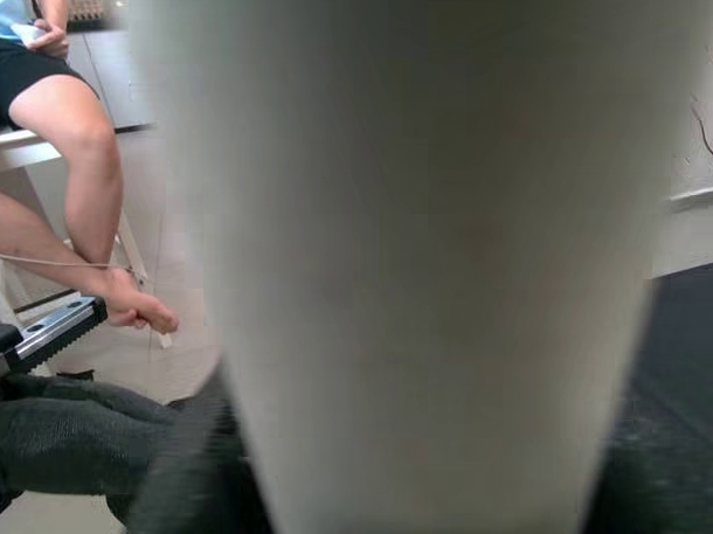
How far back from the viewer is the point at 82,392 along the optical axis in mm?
162

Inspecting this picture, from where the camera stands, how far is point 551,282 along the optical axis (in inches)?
1.92

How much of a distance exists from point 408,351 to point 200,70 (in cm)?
3.6

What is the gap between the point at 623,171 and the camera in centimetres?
4.4

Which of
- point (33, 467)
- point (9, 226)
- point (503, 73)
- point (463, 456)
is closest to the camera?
point (503, 73)

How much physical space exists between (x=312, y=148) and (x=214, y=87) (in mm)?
11

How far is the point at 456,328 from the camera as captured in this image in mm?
52

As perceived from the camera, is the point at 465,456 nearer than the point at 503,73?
No

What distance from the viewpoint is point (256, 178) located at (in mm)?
47

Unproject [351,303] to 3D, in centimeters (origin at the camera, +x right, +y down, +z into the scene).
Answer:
(-0.1, 0.4, 5.1)

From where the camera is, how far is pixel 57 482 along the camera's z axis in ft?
0.50

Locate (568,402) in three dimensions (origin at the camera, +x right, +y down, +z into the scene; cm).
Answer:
(2.6, 1.7, 5.8)

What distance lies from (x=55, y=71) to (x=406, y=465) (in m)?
1.21

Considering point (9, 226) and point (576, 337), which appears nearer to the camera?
point (576, 337)

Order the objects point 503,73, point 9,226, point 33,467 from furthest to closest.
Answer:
point 9,226 > point 33,467 > point 503,73

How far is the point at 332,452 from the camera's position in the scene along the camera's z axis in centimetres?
6.2

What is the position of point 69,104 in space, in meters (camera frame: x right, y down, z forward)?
(-0.599, -0.339, 0.973)

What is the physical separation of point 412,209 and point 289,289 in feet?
0.05

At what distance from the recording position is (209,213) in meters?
0.05

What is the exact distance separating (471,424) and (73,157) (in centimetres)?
115.9

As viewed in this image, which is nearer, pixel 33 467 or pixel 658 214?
pixel 658 214

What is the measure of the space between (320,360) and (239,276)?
0.01 m

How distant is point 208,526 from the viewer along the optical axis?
6.4cm
